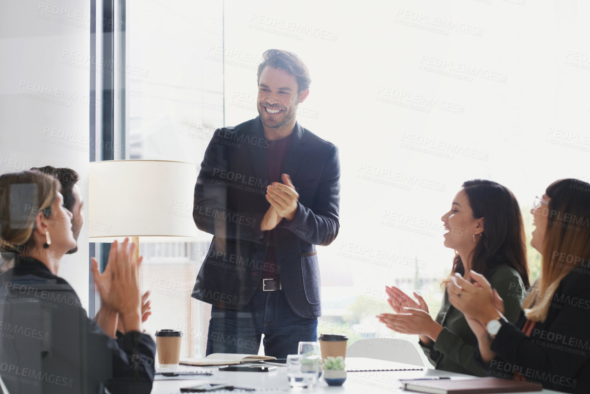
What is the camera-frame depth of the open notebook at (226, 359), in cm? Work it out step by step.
Edge pixels: (179, 361), (275, 357)
True span across the view ≈ 36.6 cm
Apparent span = √((275 − 179)² + (361 − 357)²) = 96 px
Focal length ≈ 580 px
Distance from the camera = focal length × true span / apparent span = 580 × 36.6 / 96 = 221.1 cm
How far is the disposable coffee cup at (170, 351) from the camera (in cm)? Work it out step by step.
Edge pixels: (168, 329), (168, 368)
True span across the view ≈ 13.3 cm
Apparent span = 368 − 329 = 39 px
Distance from the camera = focal length × true span / apparent span = 580 × 13.3 / 39 = 197.8 cm
